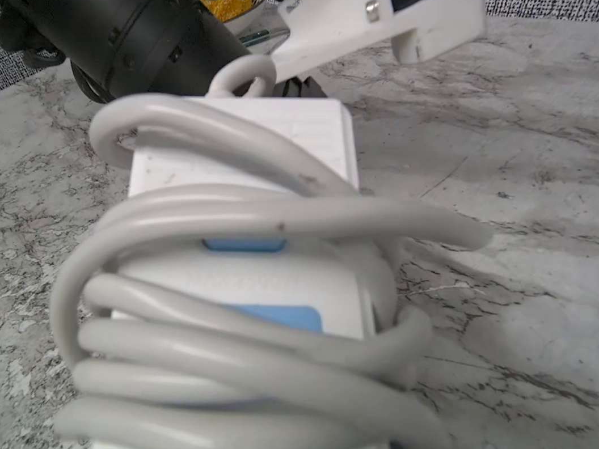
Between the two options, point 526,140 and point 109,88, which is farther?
point 526,140

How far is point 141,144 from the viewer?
8.3 cm

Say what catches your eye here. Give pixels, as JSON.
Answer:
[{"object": "cord", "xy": [240, 352]}]

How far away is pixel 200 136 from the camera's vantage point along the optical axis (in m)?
0.076

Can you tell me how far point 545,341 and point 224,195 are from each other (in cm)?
18.8

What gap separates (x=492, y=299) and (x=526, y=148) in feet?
0.467

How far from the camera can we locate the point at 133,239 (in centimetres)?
6.7

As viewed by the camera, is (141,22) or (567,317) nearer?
(141,22)

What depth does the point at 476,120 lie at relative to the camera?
348 millimetres

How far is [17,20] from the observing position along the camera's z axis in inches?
5.67

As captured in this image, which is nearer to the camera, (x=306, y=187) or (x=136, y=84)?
(x=306, y=187)

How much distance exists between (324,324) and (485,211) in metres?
0.223

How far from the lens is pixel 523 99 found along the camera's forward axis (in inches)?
14.35

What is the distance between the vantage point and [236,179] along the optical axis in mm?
81

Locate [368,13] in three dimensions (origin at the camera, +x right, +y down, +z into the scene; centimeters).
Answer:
(2.5, -7.6, 16.2)

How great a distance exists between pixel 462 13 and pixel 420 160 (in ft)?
0.536

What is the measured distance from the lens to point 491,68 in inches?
16.30

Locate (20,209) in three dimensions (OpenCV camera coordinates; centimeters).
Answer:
(-26.0, -1.4, 31.9)
